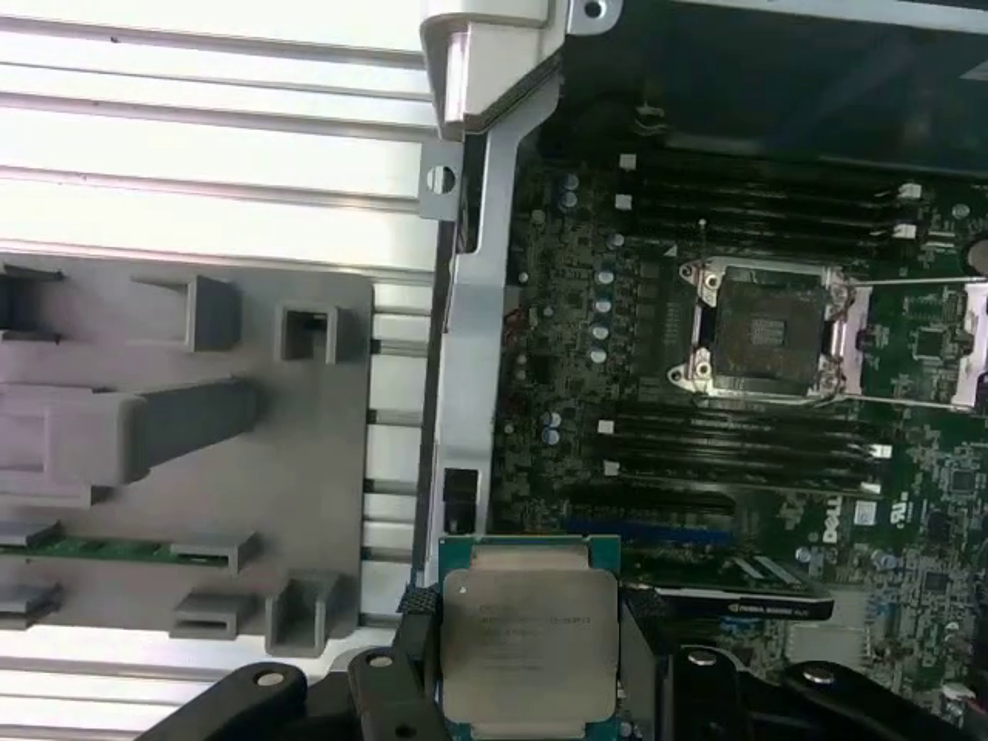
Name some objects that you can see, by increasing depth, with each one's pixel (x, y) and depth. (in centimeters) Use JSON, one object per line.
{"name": "metal computer case", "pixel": [896, 84], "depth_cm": 23.6}
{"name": "gray plastic tray", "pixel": [182, 445], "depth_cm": 25.2}
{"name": "green computer motherboard", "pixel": [703, 354], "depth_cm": 33.3}

